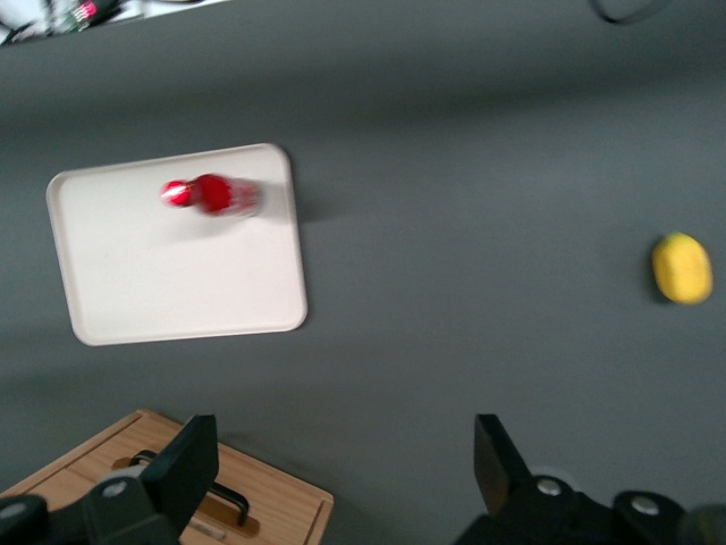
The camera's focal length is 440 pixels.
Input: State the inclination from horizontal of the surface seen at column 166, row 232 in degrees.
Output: 0
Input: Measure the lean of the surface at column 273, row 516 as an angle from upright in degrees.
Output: 3
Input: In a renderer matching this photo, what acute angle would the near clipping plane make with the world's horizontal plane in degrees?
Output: 11
